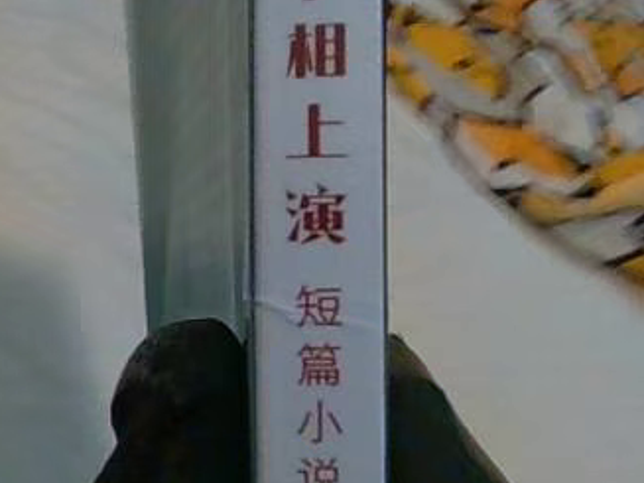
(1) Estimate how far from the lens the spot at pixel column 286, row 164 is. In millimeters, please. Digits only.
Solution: 65
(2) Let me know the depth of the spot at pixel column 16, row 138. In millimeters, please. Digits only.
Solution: 368
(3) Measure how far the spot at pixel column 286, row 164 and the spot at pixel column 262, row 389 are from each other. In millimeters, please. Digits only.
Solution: 18
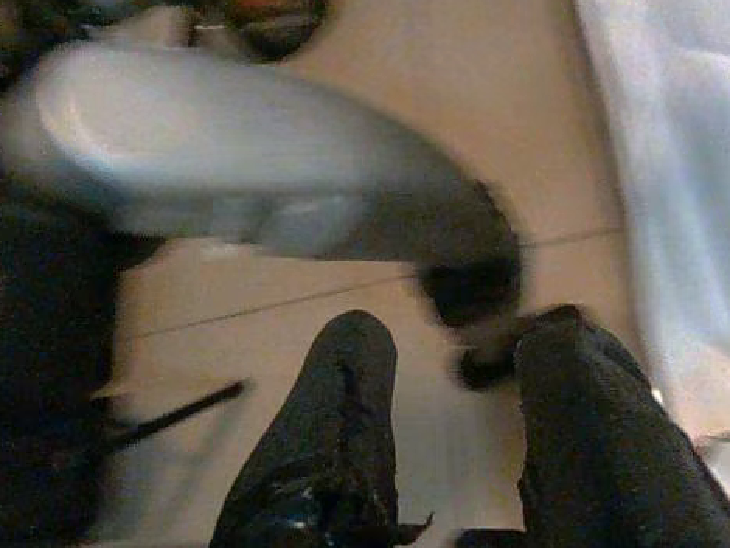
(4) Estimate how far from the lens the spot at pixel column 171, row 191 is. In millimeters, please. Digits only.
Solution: 287
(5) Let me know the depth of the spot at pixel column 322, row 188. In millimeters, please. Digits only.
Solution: 325
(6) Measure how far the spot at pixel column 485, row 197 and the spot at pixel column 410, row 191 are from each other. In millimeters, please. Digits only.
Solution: 120
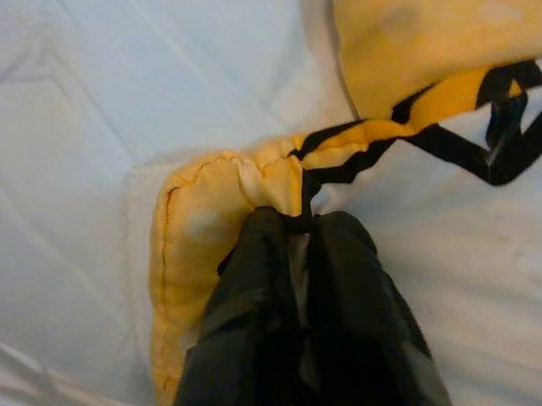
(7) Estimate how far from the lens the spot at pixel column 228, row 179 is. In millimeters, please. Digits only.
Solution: 96
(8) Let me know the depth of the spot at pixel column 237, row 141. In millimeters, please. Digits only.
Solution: 96
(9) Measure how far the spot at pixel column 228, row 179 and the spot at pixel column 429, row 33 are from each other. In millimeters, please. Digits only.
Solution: 63
